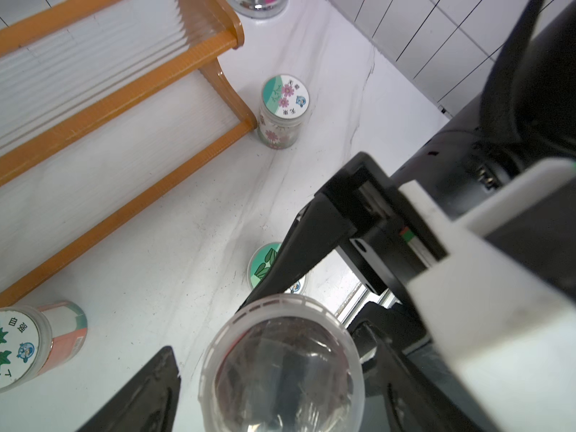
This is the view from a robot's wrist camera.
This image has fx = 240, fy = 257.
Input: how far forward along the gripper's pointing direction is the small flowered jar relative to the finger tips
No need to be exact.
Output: roughly 35cm
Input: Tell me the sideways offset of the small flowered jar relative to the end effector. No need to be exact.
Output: 2cm right
